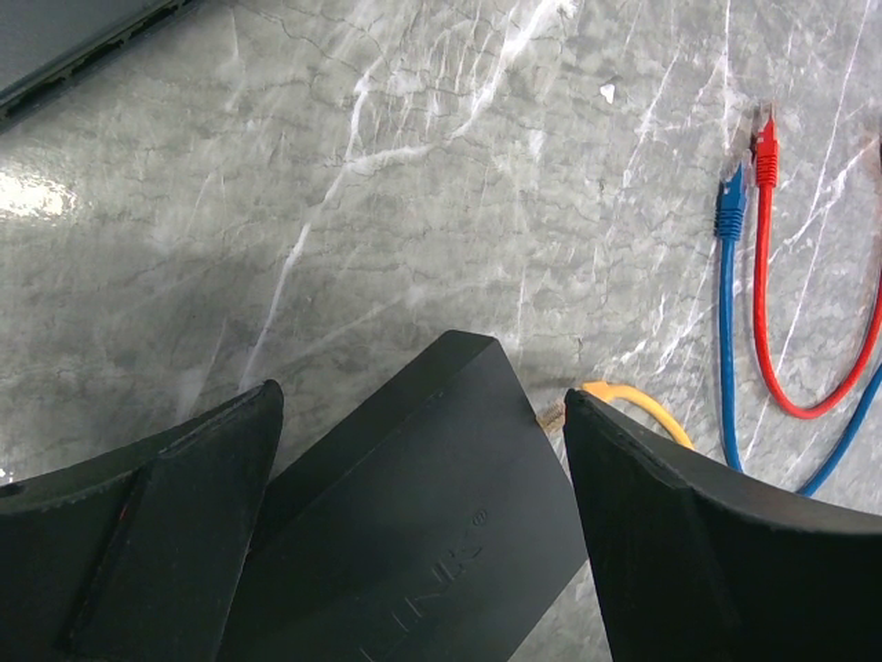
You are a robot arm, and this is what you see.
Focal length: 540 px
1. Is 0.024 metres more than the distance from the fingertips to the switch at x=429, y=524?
No.
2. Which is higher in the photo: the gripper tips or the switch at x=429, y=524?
The gripper tips.
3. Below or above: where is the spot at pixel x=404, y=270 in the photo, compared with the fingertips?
Above.
